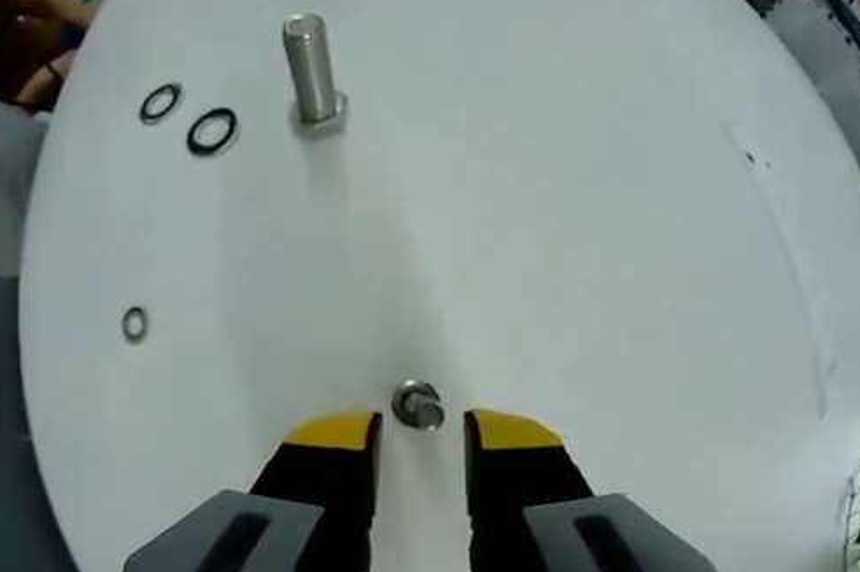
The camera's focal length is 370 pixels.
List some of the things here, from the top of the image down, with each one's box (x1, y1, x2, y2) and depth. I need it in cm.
- large silver bolt: [284, 14, 347, 136]; 17.6 cm
- small metal washer: [121, 306, 149, 345]; 15.2 cm
- large silver bolt: [392, 380, 445, 430]; 14.7 cm

